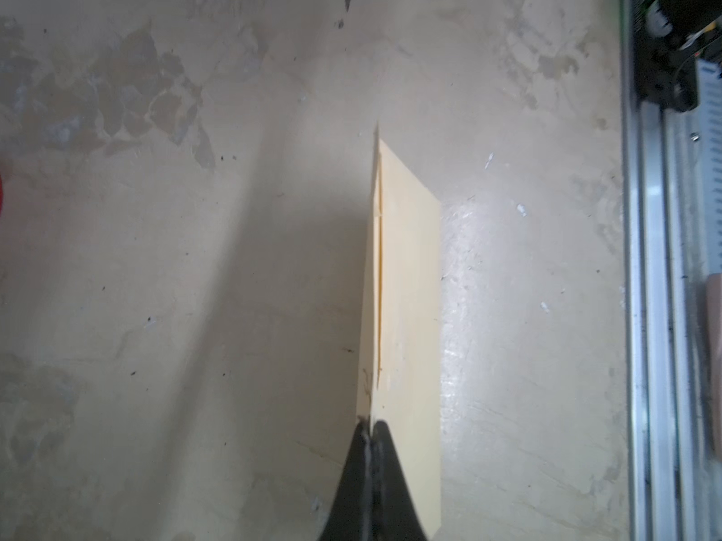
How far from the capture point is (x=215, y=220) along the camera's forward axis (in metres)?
0.213

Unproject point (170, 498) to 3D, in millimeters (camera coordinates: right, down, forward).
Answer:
(-115, 129, 192)

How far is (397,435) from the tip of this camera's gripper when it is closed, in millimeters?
18

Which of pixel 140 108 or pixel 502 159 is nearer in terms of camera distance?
pixel 140 108

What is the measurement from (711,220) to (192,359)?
0.474 metres

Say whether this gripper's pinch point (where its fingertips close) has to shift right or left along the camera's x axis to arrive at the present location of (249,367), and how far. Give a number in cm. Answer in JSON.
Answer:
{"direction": "left", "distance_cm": 7.8}

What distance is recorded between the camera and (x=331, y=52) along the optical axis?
24.1cm

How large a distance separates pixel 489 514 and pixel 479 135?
276 millimetres

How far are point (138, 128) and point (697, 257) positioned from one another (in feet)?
1.590

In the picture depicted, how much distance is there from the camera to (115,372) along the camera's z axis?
19.5 centimetres

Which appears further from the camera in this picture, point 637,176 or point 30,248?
point 637,176

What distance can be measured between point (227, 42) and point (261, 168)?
9.7 cm

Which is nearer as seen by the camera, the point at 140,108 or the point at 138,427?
the point at 138,427

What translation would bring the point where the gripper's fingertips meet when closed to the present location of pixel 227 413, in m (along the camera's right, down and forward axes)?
(-0.090, 0.038, 0.105)

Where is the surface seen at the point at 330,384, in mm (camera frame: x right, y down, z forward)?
(-21, 74, 213)

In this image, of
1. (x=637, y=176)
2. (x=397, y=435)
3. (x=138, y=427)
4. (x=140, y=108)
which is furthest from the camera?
(x=637, y=176)

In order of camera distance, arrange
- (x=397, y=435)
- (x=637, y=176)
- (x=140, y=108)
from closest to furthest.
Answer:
(x=397, y=435) < (x=140, y=108) < (x=637, y=176)

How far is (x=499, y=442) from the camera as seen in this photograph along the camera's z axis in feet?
0.744

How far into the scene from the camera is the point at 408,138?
243 millimetres

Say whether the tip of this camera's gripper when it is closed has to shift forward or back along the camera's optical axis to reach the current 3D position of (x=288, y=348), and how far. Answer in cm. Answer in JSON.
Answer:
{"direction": "forward", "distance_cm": 11.5}

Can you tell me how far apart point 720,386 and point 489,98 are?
30.9 centimetres

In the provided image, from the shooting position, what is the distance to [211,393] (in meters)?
0.201

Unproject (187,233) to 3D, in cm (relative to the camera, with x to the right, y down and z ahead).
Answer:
(-11.7, -2.3, 21.0)

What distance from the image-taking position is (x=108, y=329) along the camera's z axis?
19.7cm

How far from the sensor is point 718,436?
250mm

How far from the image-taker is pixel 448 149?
24.8cm

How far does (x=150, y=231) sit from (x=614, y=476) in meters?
0.389
